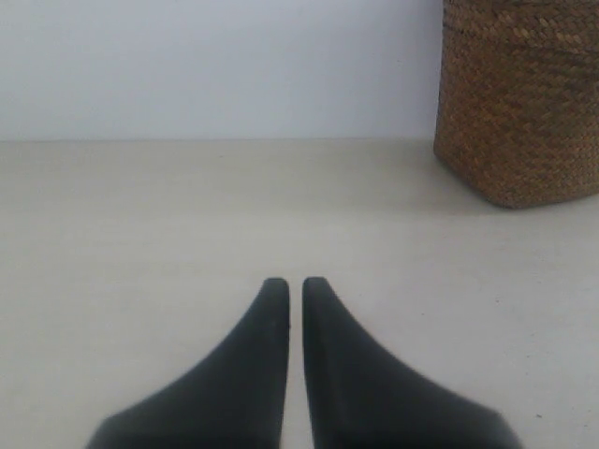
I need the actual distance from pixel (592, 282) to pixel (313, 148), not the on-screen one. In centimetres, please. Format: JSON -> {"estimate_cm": 38.3}
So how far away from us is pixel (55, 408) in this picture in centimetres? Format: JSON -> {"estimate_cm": 31.2}
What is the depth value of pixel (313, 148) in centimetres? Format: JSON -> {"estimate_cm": 67.0}
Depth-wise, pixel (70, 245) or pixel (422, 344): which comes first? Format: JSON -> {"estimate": "pixel (422, 344)"}
